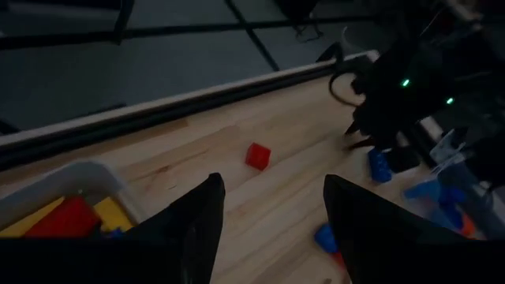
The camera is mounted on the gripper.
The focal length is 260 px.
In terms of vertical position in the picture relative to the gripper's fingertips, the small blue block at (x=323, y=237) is further down.
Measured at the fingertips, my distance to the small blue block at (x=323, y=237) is 0.306 m.
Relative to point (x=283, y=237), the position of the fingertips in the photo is higher.
